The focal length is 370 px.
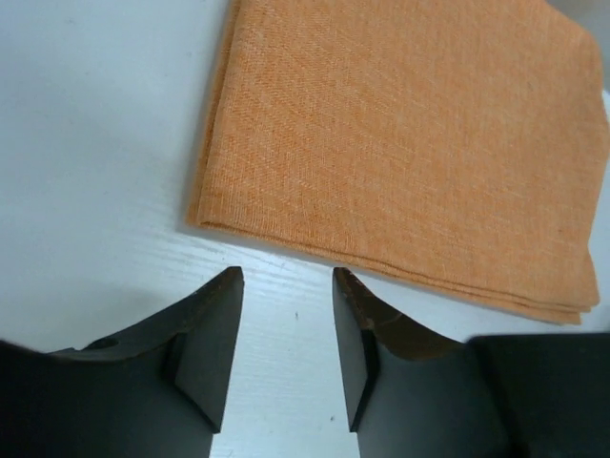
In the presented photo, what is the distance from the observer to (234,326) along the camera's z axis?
139 mm

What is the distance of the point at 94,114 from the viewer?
0.195m

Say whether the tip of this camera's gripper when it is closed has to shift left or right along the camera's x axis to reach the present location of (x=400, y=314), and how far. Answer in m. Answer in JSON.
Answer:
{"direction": "right", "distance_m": 0.029}

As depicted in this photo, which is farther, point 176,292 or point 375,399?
point 176,292

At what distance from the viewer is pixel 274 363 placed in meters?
0.229

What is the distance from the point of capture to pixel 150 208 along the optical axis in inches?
8.00

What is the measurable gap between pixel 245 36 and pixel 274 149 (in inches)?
2.64

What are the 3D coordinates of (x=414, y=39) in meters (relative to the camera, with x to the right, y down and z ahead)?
(0.093, -0.170, 0.324)

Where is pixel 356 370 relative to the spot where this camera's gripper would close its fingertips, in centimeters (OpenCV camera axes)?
(1.9, 2.0, -5.1)

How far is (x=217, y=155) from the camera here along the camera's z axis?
199 millimetres

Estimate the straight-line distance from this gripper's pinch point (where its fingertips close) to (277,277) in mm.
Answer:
90

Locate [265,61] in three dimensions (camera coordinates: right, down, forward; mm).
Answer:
(-26, -106, 227)

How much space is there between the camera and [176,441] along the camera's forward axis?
0.077 m

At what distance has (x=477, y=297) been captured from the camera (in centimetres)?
31.7

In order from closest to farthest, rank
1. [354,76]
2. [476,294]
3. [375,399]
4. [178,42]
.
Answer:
[375,399] < [178,42] < [354,76] < [476,294]

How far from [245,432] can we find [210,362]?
5.42 inches

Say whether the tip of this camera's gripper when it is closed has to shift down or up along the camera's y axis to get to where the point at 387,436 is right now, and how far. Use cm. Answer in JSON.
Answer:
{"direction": "down", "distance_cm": 2.3}

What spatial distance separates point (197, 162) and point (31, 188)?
0.262ft

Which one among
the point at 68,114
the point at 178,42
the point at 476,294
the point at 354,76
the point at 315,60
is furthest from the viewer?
the point at 476,294

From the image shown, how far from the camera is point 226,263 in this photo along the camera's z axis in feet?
0.728

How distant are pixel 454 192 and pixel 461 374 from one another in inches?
12.02

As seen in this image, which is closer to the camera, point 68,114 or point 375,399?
point 375,399

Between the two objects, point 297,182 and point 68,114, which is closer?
point 68,114

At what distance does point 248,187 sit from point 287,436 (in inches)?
6.00

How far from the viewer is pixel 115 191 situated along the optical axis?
0.642 ft

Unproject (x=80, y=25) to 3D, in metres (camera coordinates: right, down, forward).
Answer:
(-0.121, -0.112, 0.197)

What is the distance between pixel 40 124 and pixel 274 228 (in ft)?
0.418
